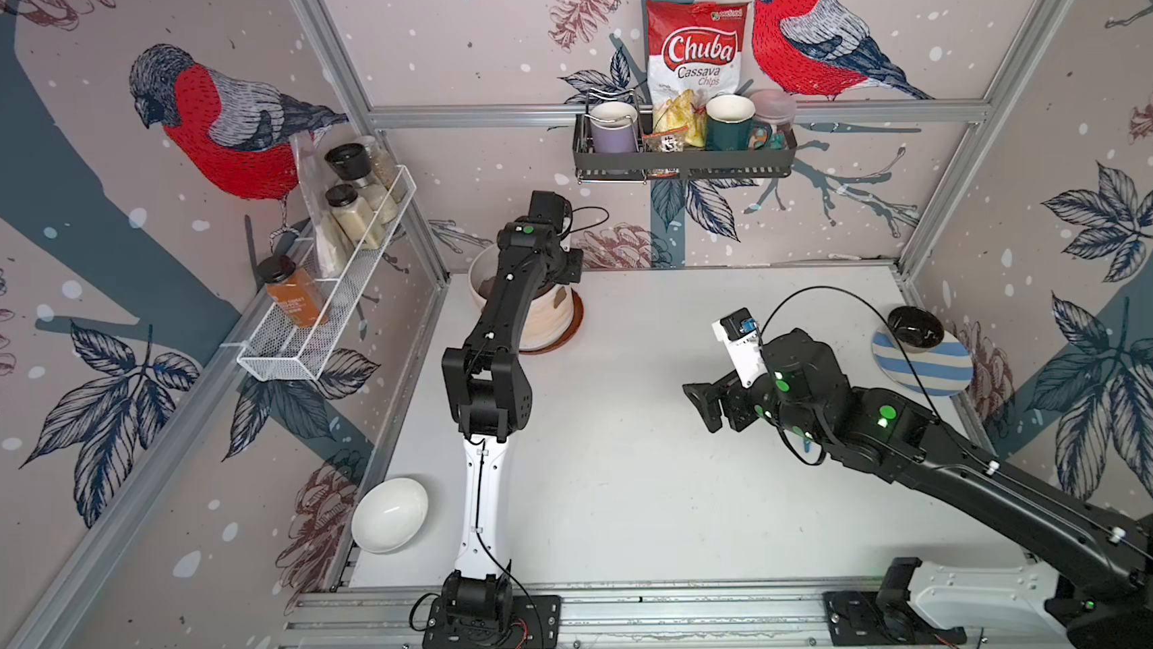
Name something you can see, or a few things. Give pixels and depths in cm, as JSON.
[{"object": "purple mug", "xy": [613, 125], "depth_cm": 81.4}, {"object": "pink lidded glass jar", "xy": [775, 108], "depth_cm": 86.1}, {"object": "small snack packet", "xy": [671, 142], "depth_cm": 86.0}, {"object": "green mug", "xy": [730, 119], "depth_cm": 81.1}, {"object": "small black bowl", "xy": [917, 326], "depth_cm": 106.9}]
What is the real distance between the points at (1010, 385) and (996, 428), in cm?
9.9
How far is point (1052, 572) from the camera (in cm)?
49.4
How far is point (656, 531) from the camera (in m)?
0.834
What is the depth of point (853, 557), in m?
0.809
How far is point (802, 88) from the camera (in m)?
0.959
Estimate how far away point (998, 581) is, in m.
0.540
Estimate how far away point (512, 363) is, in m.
0.606
